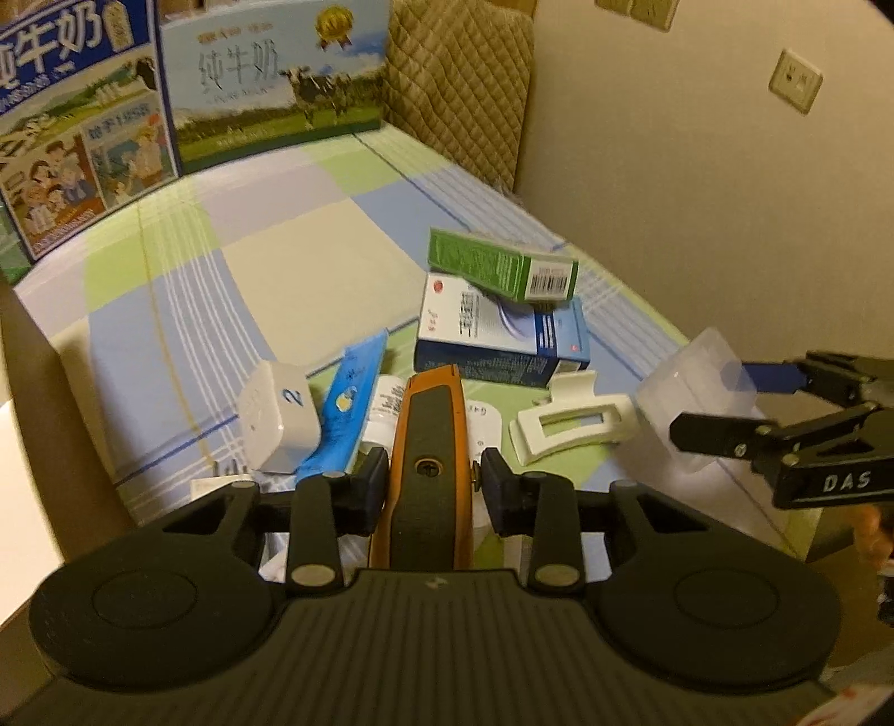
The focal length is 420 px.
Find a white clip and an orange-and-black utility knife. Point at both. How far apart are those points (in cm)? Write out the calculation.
White clip: pixel (572, 396), depth ≈ 26.2 cm
Orange-and-black utility knife: pixel (423, 530), depth ≈ 11.0 cm
Offset across the image ≈ 9.5 cm
Depth offset = 26.2 − 11.0 = 15.2 cm
Straight-line distance = √(offset across the image² + depth offset²) = √(9.5² + 15.2²) = 17.9 cm
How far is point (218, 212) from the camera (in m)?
0.38
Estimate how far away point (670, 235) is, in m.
0.73
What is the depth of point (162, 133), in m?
0.35
